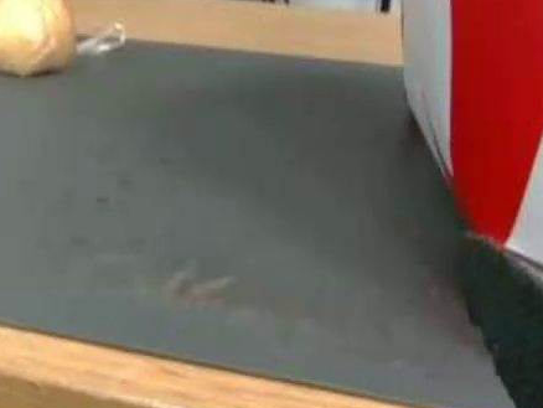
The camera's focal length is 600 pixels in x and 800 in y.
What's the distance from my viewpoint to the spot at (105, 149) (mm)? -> Depth: 367 mm.
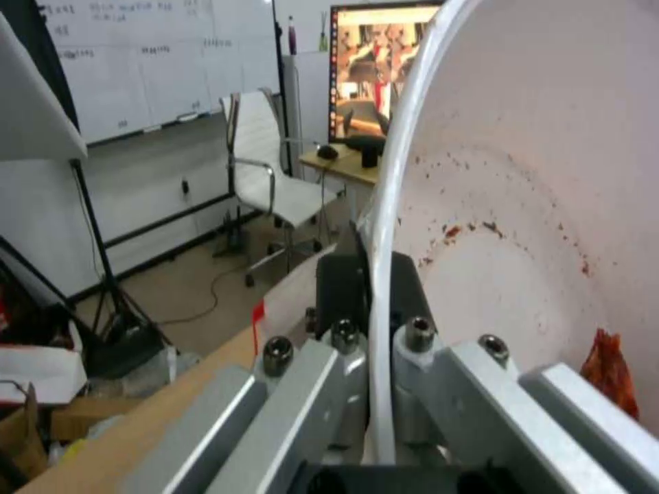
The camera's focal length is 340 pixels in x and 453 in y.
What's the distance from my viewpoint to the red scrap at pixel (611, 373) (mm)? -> Depth: 181 mm.
